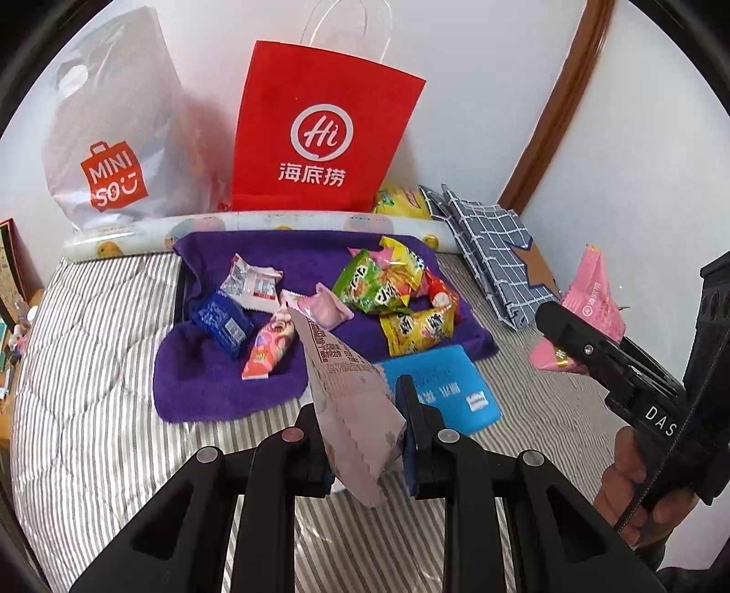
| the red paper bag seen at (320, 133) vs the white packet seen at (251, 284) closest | white packet |
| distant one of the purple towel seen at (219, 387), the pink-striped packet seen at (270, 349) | pink-striped packet |
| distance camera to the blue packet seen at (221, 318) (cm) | 23.0 |
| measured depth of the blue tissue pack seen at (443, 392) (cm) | 21.9 |
